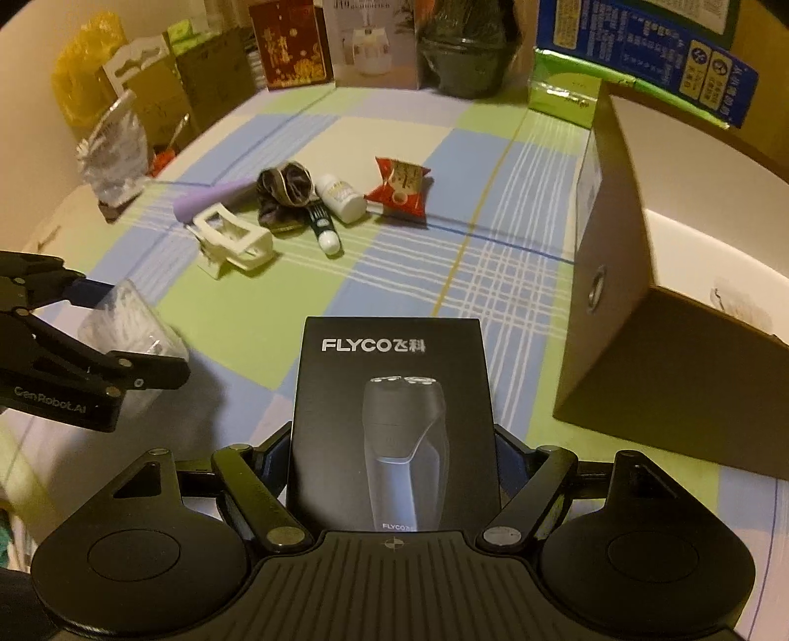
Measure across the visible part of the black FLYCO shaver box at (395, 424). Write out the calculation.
Physical size ≈ 6.9 cm
Opposite edges: (294, 422), (493, 427)
Size in the image = √((493 − 294)² + (427 − 422)²) = 199 px
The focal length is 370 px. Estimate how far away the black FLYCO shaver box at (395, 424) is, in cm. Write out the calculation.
Distance = focal length × physical size ÷ size in the image = 370 × 6.9 ÷ 199 = 12.8 cm
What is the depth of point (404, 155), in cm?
34.4
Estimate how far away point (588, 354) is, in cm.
15.6
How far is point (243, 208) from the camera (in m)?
0.319
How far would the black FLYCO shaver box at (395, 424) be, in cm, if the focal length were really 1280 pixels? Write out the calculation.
Distance = focal length × physical size ÷ size in the image = 1280 × 6.9 ÷ 199 = 44.4 cm
